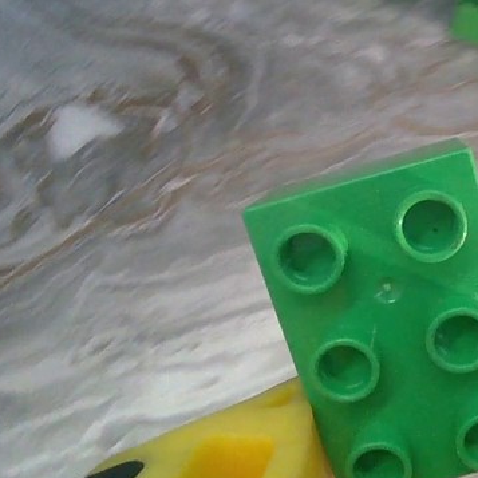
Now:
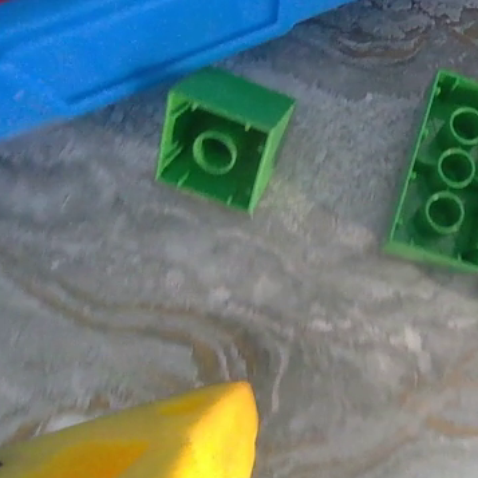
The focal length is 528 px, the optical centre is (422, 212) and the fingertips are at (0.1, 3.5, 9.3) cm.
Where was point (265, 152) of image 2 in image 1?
out of view
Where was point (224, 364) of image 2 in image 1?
[208, 69]
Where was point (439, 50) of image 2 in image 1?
out of view
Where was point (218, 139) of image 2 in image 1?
out of view
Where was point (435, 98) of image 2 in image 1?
out of view
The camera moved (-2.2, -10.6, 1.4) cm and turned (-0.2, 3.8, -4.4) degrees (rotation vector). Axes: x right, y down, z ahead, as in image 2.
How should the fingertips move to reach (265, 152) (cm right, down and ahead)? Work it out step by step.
Same point in image 1: out of view, so can't triangulate
Depth ≈ 15.7 cm
Right of the camera = (x - centre x) × depth / focal length = (265 - 422) × 15.7 / 528 = -4.7 cm
Down from the camera = (y - centre y) × depth / focal length = (152 - 212) × 15.7 / 528 = -1.8 cm
From the fingertips = (right, down, depth) - fingertips = (-4.7, -1.8, 15.7) - (0.1, 3.5, 9.3) = (-4.8, -5.3, 6.4) cm
Is that point where the fingertips would close? no
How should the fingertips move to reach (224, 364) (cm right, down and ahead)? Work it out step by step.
Same point in image 1: (208, 69)
Lens distortion: small
With the camera's turn undone = (208, 69) rotated by (0.2, -3.8, 4.4) degrees = (178, 45)
Shift in y = 45 - 364 = -319 px
Pixels from centre = 45 - 212 = -167 px
Depth = (focal length × move down - pixels from centre × move ahead) / shift = (528 × (-10.6) - (-167) × 1.4) / (-319) = (-5596.8 - (-233.8)) / (-319) = -5363 / (-319) = 16.8 cm
Right of the camera = (x - centre x) × depth / focal length = (224 - 422) × 16.8 / 528 = -6.3 cm
Down from the camera = (y - centre y) × depth / focal length = (364 - 212) × 16.8 / 528 = 4.8 cm
From the fingertips = (right, down, depth) - fingertips = (-6.3, 4.8, 16.8) - (0.1, 3.5, 9.3) = (-6.4, 1.3, 7.5) cm
Is that point where the fingertips would close? no
